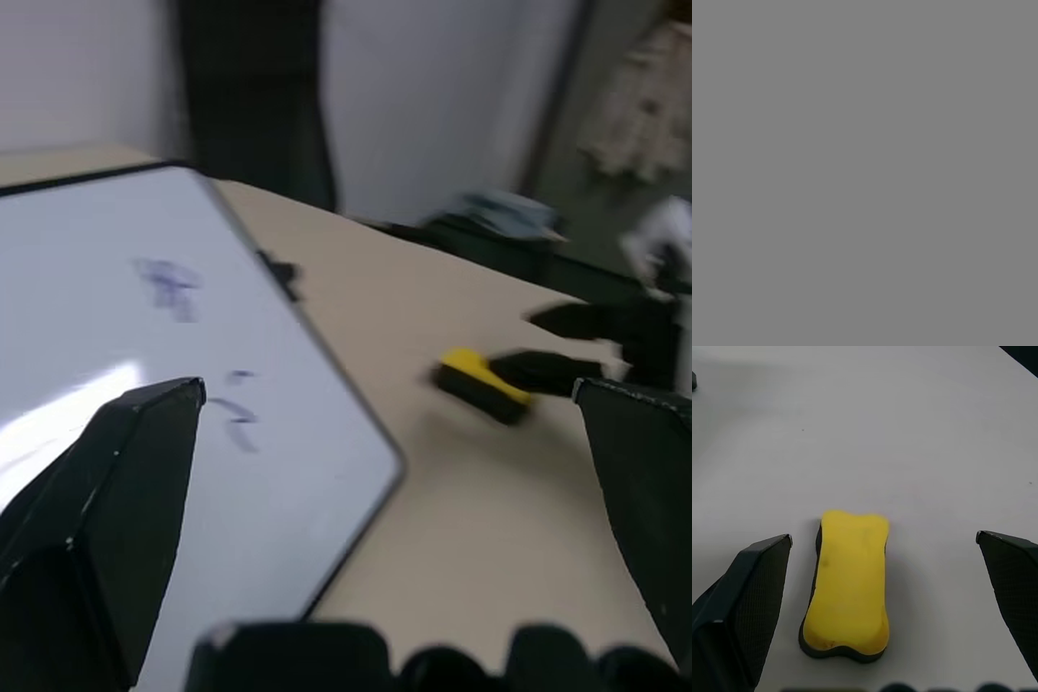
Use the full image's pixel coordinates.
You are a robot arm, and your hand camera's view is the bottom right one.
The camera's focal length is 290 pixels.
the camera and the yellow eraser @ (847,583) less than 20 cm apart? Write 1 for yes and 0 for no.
1
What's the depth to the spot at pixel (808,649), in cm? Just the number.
11.4
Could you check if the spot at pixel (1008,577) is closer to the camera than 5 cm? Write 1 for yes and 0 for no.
0
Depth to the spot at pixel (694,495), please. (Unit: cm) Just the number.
15.8
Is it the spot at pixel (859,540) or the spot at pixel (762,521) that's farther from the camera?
spot at pixel (762,521)
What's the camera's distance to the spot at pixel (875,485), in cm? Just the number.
18.6
